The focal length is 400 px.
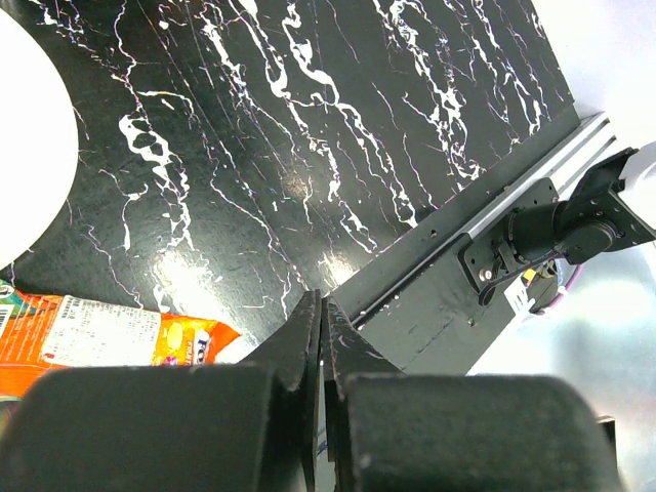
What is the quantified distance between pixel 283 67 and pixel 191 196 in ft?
0.486

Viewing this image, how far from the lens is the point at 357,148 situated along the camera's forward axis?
387 mm

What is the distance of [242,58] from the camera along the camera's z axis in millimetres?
339

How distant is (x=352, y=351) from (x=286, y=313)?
33 mm

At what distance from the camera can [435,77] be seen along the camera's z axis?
44.8cm

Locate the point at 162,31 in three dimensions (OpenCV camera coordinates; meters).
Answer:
(-0.131, -0.171, 0.310)

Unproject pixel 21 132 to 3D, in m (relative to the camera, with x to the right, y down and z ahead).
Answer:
(-0.197, -0.075, 0.253)

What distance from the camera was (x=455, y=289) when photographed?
1.396 feet

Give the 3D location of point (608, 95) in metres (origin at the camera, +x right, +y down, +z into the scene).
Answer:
(0.425, -0.235, 0.602)

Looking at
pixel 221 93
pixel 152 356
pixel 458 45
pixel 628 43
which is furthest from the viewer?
pixel 628 43

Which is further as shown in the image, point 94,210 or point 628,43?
point 628,43

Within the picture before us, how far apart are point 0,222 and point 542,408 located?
307 millimetres

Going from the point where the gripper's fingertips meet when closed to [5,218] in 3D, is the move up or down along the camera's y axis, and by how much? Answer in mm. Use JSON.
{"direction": "up", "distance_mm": 39}

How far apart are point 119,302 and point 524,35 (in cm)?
59.0

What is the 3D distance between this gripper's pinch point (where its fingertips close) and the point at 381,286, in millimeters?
248

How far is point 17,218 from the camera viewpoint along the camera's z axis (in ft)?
0.810

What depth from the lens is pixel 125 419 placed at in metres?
0.031

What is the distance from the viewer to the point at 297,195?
35.1 centimetres

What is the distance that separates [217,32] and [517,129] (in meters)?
0.381

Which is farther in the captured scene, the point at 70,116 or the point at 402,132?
the point at 402,132

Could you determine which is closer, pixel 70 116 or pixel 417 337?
pixel 70 116

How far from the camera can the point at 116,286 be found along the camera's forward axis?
0.277m

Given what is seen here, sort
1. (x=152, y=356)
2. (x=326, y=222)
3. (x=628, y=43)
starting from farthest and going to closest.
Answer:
1. (x=628, y=43)
2. (x=326, y=222)
3. (x=152, y=356)

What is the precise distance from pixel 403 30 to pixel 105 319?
40.4cm

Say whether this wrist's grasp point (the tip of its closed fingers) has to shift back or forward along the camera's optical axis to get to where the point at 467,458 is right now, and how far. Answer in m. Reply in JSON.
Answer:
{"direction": "back", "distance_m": 0.114}

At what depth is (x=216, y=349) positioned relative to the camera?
0.961 ft

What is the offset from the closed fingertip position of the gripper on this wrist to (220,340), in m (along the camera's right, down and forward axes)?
(-0.078, 0.048, 0.146)
